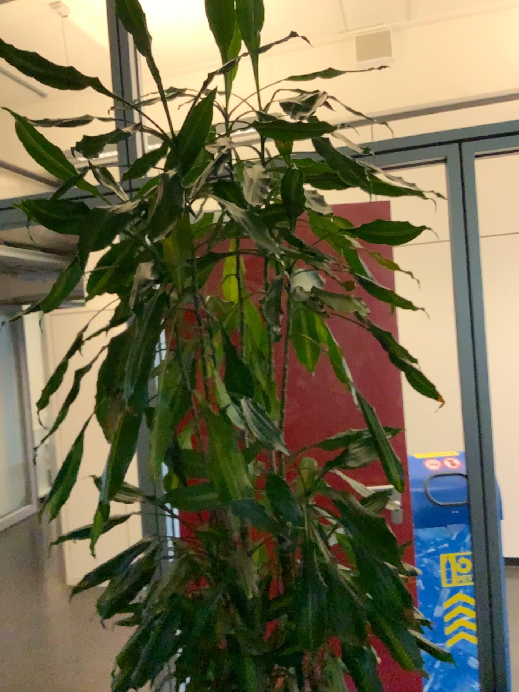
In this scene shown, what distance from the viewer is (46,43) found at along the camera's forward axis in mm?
3562

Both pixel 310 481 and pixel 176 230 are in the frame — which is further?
pixel 310 481

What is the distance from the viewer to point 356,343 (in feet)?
7.12

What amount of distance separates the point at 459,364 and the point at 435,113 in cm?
259

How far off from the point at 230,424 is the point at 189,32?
11.8 ft

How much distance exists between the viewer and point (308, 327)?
1.42m

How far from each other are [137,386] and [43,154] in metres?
0.45

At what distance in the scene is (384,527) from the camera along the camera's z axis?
908mm

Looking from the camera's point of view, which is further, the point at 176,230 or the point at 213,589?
the point at 213,589

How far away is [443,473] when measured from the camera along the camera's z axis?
7.36ft

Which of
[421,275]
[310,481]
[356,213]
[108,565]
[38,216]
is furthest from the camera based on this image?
[421,275]

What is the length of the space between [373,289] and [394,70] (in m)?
3.22

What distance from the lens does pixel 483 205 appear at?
3.61 m

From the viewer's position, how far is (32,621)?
11.3 feet

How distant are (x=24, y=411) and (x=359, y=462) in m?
2.38

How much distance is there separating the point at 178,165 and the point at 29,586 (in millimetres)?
3736

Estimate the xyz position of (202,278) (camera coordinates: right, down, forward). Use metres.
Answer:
(-0.10, -0.11, 1.10)

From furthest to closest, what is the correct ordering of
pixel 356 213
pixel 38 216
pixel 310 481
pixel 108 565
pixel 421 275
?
pixel 421 275, pixel 356 213, pixel 310 481, pixel 108 565, pixel 38 216

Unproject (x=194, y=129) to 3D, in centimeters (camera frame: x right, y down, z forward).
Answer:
(-12, -38, 105)

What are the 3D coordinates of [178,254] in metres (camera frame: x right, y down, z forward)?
(-0.14, -0.15, 1.05)

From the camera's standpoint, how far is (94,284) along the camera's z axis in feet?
3.37

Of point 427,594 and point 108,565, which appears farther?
point 427,594

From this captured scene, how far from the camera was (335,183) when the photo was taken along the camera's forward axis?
1061 millimetres
